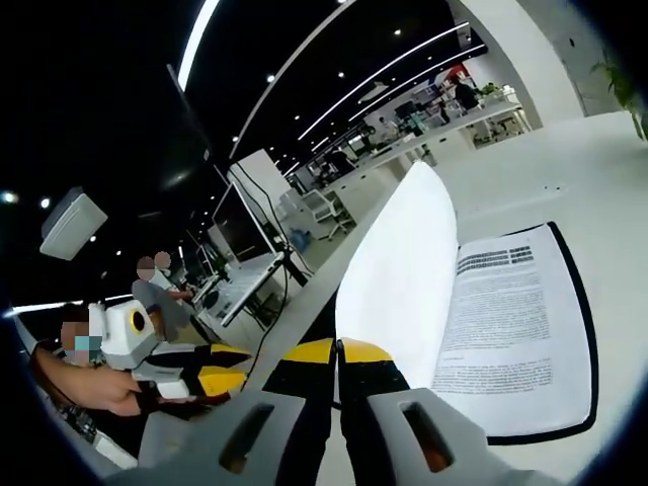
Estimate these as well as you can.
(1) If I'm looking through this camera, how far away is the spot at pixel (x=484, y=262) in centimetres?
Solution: 26.1 cm
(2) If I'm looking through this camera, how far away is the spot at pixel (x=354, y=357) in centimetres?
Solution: 9.0 cm
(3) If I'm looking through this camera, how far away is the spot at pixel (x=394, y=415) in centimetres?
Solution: 4.8 cm
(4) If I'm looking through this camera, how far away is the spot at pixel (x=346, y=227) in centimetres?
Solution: 345.7 cm
